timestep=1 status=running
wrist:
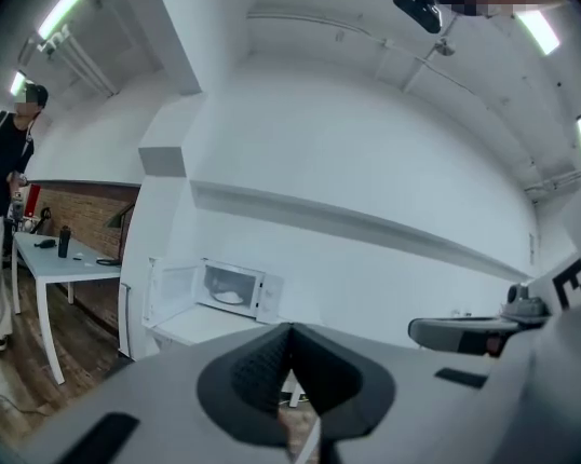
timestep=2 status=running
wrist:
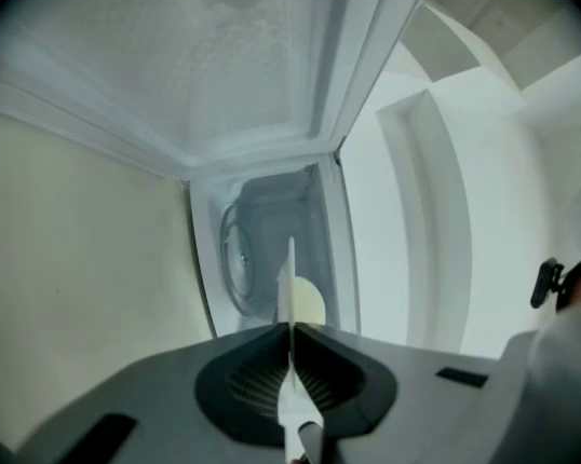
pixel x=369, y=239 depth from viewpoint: 19.9 inches
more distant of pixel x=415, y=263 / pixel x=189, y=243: pixel x=415, y=263
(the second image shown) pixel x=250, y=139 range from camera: 6.9 inches
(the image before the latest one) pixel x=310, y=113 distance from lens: 43.9 inches
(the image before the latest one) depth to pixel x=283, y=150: 41.2 inches
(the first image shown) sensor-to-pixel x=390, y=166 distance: 42.0 inches
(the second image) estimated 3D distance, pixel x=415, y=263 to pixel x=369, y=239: 8.4 inches
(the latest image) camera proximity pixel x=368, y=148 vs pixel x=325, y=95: pixel x=325, y=95
